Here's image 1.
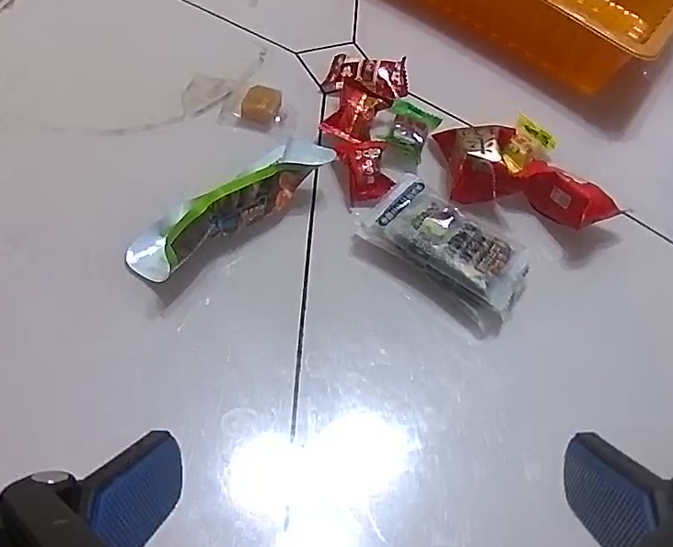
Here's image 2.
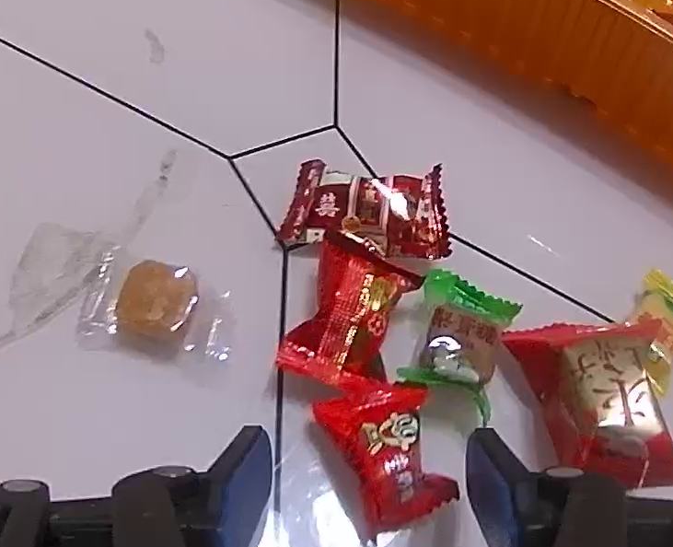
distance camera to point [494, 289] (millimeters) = 229
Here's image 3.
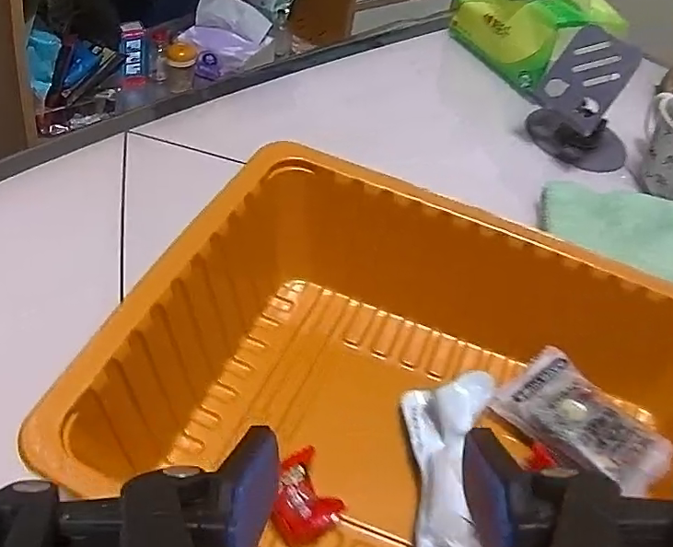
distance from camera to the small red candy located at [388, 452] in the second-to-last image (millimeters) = 170
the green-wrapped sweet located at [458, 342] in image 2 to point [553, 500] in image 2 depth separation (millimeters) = 95
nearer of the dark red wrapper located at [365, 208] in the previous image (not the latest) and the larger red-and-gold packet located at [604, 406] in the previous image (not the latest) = larger red-and-gold packet
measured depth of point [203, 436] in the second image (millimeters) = 186
